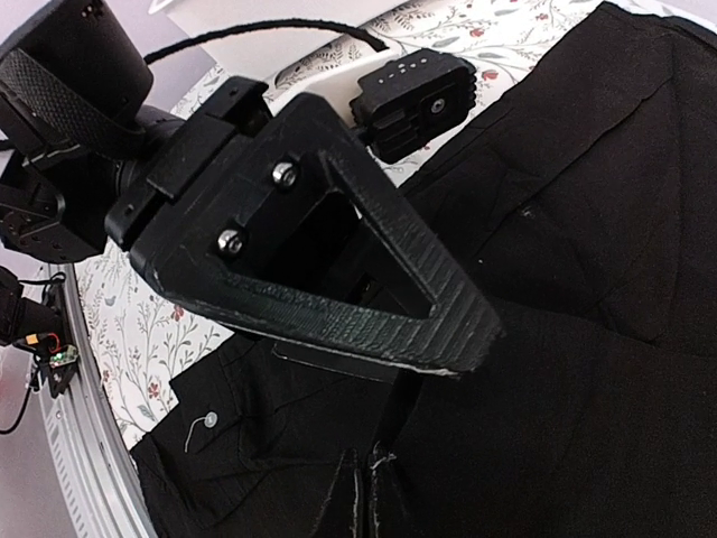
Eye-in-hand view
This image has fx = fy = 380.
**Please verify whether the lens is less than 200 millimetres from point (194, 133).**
yes

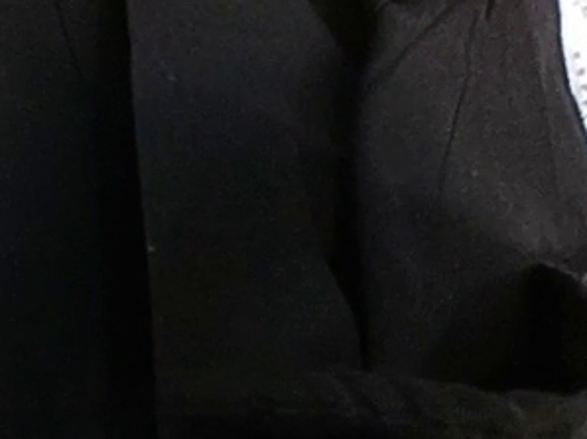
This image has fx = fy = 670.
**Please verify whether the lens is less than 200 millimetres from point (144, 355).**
yes

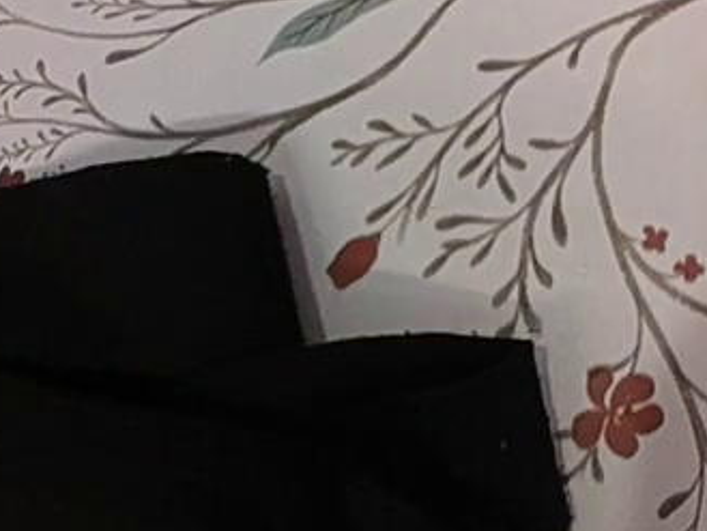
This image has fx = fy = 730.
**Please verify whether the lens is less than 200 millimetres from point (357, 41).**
yes

